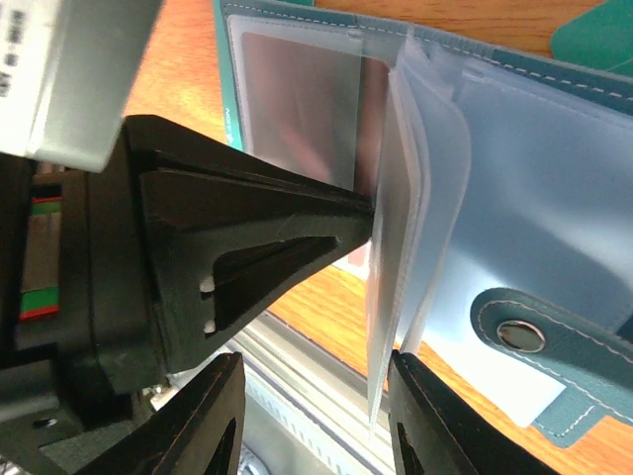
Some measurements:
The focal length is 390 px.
<question>Is the point at (344, 310) more in the foreground than the point at (630, 280)?</question>
<answer>no</answer>
<question>Is the point at (62, 172) more in the foreground than the point at (94, 381)?</question>
<answer>no</answer>
<question>So how far away from us is the point at (584, 26) in this picture?</question>
<answer>77 mm</answer>
<question>How far apart are the point at (147, 200) and the point at (94, 381) in real space, point to point?</question>
<answer>37 mm</answer>
